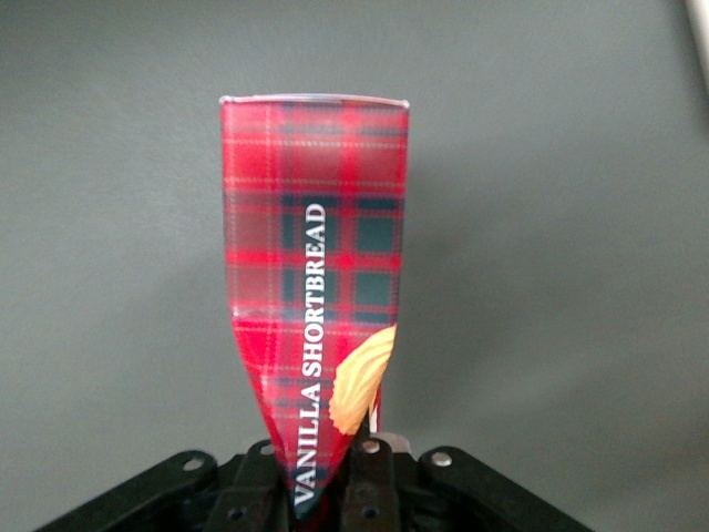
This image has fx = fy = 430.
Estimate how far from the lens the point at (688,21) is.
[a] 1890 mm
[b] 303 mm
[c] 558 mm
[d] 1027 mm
[b]
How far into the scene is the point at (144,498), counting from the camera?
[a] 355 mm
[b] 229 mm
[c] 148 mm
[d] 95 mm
[d]
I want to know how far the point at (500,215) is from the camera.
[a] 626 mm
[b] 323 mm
[b]
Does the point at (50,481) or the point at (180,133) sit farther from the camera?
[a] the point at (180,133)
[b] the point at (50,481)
[b]
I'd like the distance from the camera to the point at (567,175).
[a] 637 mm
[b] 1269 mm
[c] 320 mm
[c]
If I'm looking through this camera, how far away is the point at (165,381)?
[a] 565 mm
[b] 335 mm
[b]
